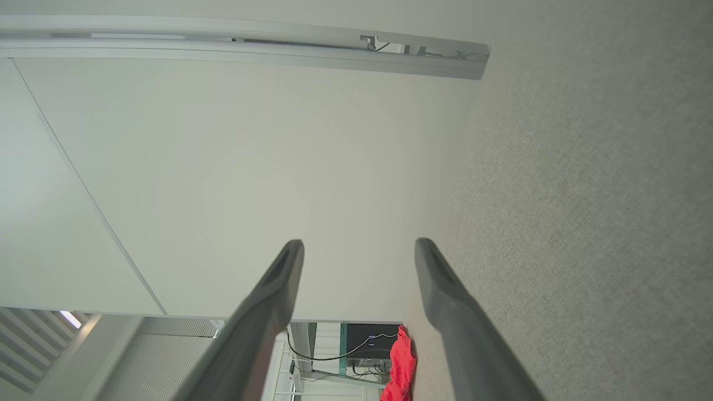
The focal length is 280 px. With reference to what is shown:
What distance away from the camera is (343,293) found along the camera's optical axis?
0.842 m

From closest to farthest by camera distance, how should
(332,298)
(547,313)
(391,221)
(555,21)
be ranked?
(547,313) → (555,21) → (391,221) → (332,298)

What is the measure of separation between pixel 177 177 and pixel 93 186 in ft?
0.693

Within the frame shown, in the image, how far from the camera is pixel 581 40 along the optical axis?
0.162 metres

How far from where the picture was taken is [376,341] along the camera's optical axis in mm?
1735

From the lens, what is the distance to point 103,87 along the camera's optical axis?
0.502m

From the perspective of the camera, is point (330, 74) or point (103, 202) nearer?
point (330, 74)

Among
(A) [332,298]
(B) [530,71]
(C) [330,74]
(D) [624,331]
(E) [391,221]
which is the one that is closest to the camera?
(D) [624,331]

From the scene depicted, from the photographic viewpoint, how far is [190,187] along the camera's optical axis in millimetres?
625

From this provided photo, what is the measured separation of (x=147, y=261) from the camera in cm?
75.6

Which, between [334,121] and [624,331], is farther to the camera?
[334,121]

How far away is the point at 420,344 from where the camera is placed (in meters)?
0.432

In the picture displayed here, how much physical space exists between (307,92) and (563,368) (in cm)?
51.6

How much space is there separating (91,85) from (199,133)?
8.08 inches

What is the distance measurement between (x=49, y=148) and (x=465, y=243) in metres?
0.829

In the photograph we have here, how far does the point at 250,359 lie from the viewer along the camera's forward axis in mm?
66

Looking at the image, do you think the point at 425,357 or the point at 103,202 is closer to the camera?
the point at 425,357

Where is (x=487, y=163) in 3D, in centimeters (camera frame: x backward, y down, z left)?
(-27.2, -3.6, -13.2)

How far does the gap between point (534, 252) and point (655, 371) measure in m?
0.087

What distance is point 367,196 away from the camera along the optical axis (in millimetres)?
644

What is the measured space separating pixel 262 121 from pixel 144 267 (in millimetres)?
581

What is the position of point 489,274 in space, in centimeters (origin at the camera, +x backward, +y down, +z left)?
(-24.0, 6.5, -11.9)

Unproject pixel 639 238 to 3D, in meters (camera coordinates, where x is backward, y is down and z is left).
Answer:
(-0.117, 0.017, -0.126)
